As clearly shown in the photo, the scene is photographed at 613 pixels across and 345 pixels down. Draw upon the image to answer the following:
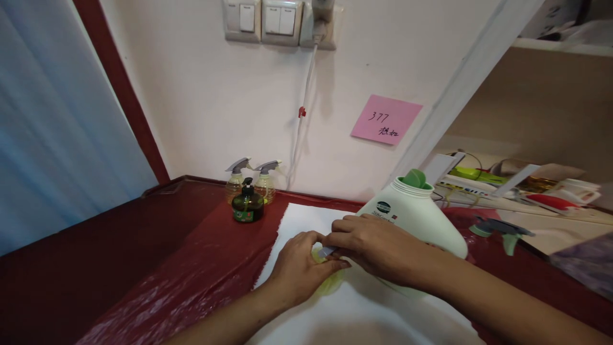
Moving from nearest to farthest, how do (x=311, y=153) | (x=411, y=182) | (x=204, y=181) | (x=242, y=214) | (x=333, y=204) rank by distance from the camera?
1. (x=411, y=182)
2. (x=242, y=214)
3. (x=311, y=153)
4. (x=333, y=204)
5. (x=204, y=181)

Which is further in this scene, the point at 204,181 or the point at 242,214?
the point at 204,181

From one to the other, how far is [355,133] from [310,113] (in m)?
0.149

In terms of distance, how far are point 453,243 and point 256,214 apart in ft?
1.313

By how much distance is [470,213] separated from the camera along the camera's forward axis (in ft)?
1.784

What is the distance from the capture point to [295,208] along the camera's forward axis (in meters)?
0.496

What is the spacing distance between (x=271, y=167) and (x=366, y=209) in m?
0.289

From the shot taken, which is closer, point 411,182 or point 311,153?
point 411,182

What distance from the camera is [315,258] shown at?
0.233 m

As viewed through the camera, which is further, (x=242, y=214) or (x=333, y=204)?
(x=333, y=204)

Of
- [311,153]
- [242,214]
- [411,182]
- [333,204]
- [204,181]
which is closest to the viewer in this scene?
[411,182]

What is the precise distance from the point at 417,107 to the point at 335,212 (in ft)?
1.486

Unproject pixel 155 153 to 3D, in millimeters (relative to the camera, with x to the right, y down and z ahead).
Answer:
(-539, -91, 559)

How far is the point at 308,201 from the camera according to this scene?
1.736ft

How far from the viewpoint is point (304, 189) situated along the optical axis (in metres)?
0.572

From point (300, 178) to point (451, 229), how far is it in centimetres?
40.3

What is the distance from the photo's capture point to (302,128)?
0.444 m

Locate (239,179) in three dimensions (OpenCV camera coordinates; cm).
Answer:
(-18.4, 3.0, 44.5)

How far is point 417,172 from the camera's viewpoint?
9.93 inches

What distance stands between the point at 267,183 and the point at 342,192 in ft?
0.923

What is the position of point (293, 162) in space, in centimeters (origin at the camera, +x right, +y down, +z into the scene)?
(-2.6, -4.5, 51.0)

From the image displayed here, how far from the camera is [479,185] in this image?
64.3cm

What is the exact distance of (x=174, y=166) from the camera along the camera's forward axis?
596 millimetres
